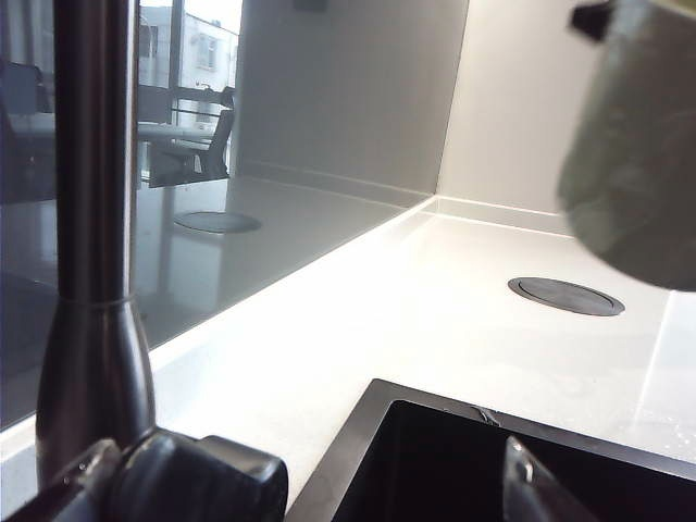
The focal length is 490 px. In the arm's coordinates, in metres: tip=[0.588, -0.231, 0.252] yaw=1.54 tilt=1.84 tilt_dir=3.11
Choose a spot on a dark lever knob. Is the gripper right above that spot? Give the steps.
Dark lever knob: at (196, 477)
Spot straight below the gripper: below the image
Offset right in the image ~ -0.029 m
Offset up in the image ~ 0.020 m
Image right, in the arm's axes = (cos(yaw), sin(yaw)) = (cos(1.54), sin(1.54)) = (0.031, 1.000)
Image up, in the arm's axes = (-sin(yaw), cos(yaw)) = (-1.000, 0.031)
Move = offset right * image right + offset up * image up = -0.029 * (0.031, 1.000) + 0.020 * (-1.000, 0.031) = (-0.021, -0.028) m
Goal = tip + move = (0.588, -0.231) + (-0.021, -0.028) = (0.567, -0.259) m
Distance to move = sqrt((-0.021)**2 + (-0.028)**2) = 0.035 m
Lined up (within 0.02 m)? 0.035 >= 0.02, so no
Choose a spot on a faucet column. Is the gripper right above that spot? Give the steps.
Faucet column: at (91, 216)
Spot straight below the gripper: below the image
Offset right in the image ~ -0.077 m
Offset up in the image ~ 0.076 m
Image right, in the arm's axes = (cos(yaw), sin(yaw)) = (cos(1.54), sin(1.54)) = (0.031, 1.000)
Image up, in the arm's axes = (-sin(yaw), cos(yaw)) = (-1.000, 0.031)
Move = offset right * image right + offset up * image up = -0.077 * (0.031, 1.000) + 0.076 * (-1.000, 0.031) = (-0.078, -0.075) m
Goal = tip + move = (0.588, -0.231) + (-0.078, -0.075) = (0.510, -0.306) m
Distance to move = sqrt((-0.078)**2 + (-0.075)**2) = 0.108 m
Lined up (within 0.02 m)? 0.108 >= 0.02, so no
